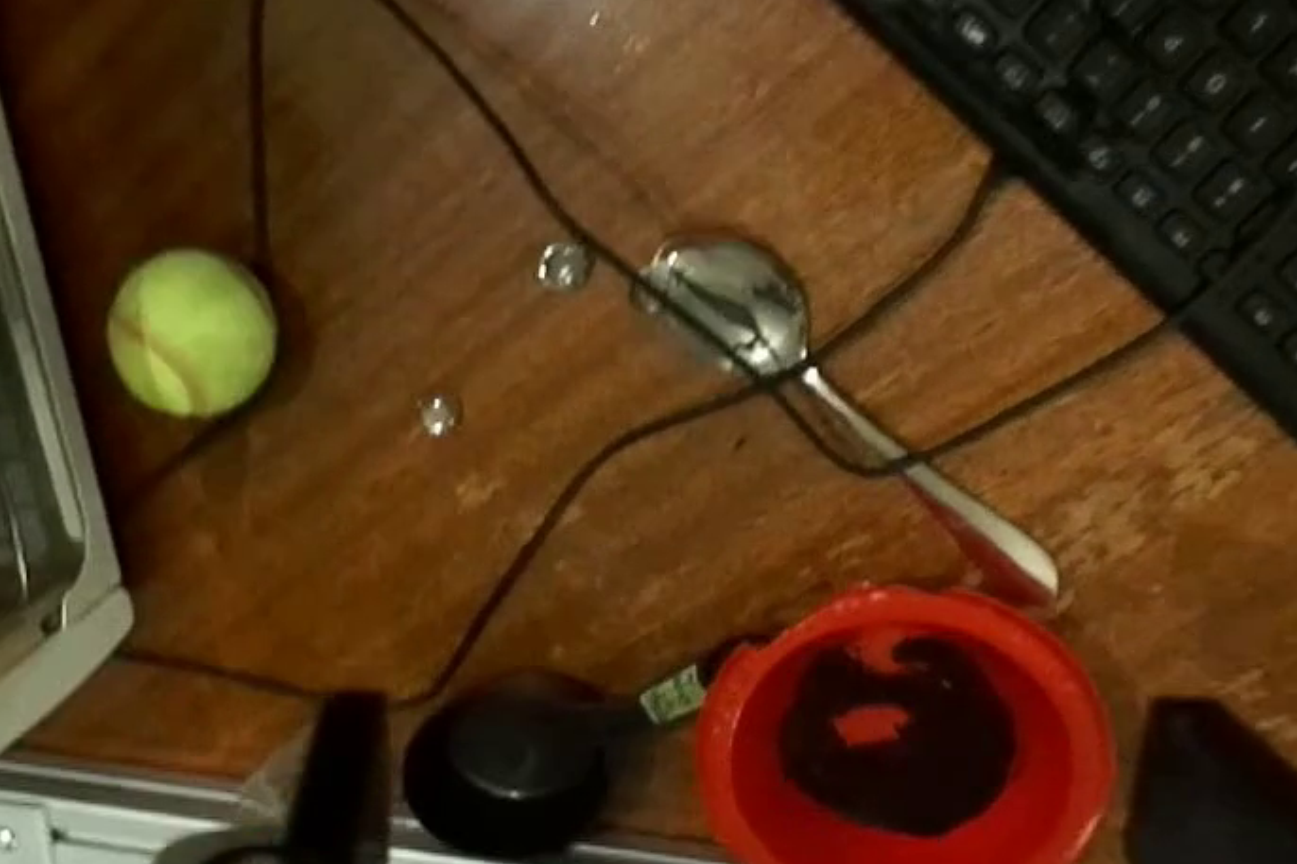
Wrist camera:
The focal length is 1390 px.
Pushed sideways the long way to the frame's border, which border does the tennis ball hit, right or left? right
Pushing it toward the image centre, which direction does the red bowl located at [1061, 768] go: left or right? left
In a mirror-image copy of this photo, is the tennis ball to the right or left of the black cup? right
